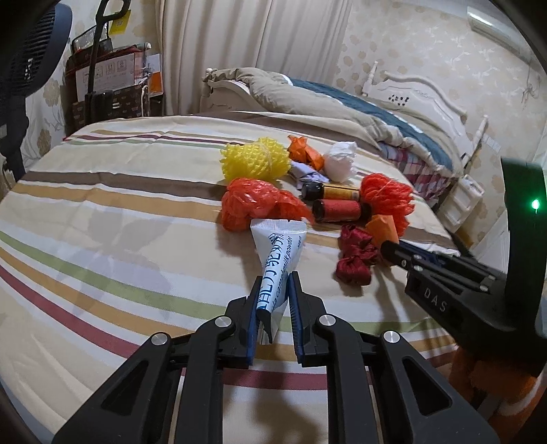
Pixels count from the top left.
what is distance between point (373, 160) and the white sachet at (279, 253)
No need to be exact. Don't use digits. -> Thirty-nine centimetres
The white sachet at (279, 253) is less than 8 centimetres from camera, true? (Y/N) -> N
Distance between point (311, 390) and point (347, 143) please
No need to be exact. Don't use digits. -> Twenty-nine centimetres
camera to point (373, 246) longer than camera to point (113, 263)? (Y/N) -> Y
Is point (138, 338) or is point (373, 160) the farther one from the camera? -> Point (373, 160)
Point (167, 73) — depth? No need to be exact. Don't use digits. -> One hundred twenty-four centimetres
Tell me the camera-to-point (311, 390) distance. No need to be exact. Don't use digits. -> Ten centimetres
